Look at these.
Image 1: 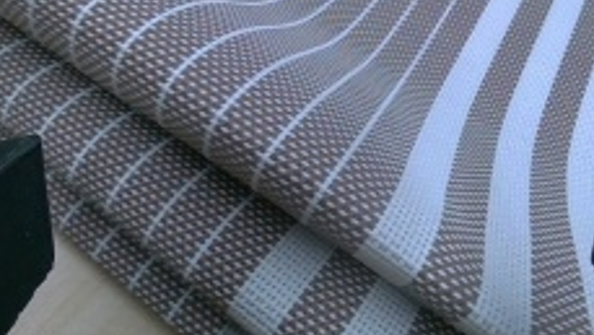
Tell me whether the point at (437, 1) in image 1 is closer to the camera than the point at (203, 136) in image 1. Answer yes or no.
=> No.
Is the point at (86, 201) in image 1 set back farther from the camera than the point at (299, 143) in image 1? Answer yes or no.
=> Yes.
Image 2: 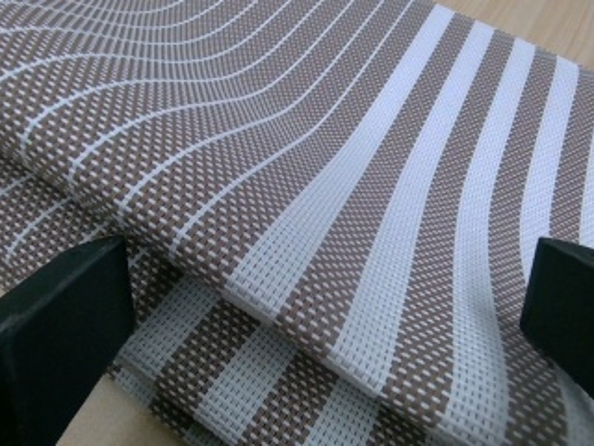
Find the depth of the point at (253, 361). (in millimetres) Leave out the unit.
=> 87
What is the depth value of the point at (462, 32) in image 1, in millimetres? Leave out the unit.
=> 217
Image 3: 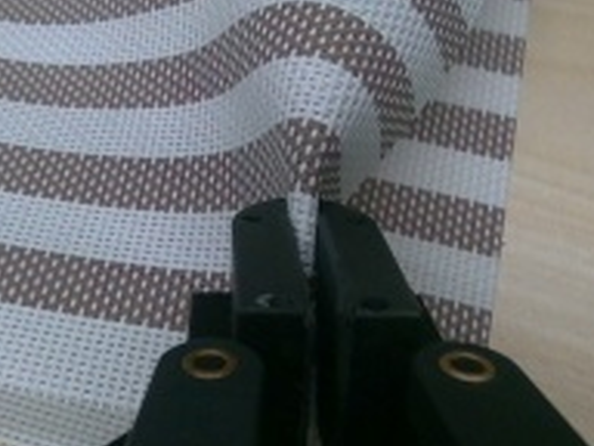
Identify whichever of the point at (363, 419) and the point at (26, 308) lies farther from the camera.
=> point at (26, 308)
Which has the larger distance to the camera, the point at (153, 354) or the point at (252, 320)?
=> point at (153, 354)
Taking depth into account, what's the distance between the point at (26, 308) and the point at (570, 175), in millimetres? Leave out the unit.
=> 115
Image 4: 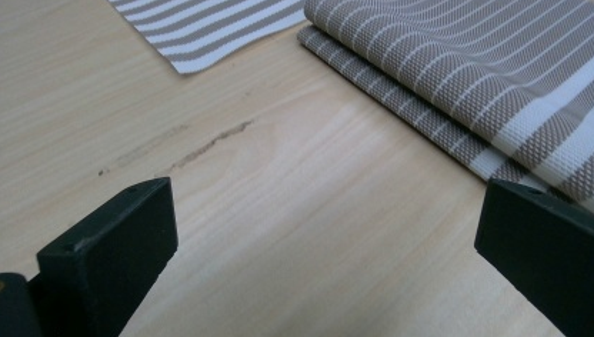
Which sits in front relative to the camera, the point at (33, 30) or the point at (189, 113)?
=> point at (189, 113)
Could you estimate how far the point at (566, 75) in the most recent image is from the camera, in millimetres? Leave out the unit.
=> 209
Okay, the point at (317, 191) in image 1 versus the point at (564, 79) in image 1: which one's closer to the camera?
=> point at (317, 191) in image 1
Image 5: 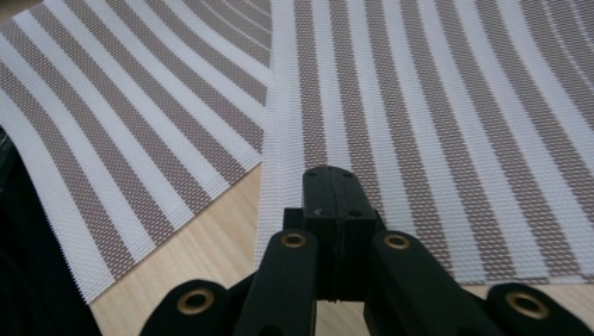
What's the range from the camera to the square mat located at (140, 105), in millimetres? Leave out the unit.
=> 195
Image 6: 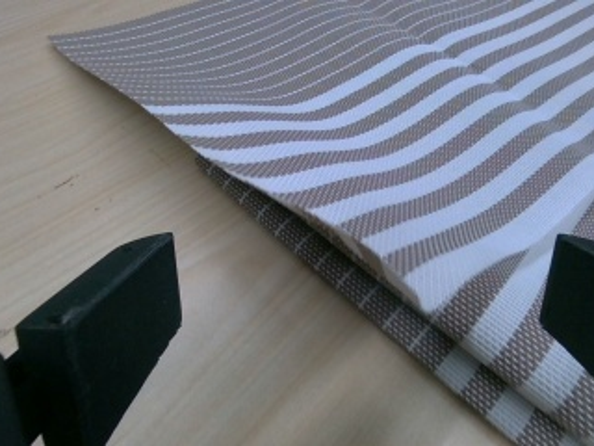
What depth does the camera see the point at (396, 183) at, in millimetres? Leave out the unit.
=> 202
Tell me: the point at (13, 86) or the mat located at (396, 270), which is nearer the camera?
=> mat located at (396, 270)
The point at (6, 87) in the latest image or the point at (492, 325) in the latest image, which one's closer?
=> point at (492, 325) in the latest image
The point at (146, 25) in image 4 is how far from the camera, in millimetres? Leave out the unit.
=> 261
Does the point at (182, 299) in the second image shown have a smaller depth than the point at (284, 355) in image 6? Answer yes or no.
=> Yes.
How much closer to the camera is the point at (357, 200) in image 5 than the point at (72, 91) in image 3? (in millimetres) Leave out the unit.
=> 73
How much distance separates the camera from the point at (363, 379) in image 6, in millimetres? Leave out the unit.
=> 156
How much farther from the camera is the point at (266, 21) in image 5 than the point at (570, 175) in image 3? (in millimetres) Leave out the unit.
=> 70
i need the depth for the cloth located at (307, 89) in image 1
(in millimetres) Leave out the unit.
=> 124
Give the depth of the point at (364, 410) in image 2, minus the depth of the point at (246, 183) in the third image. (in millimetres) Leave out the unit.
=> -47
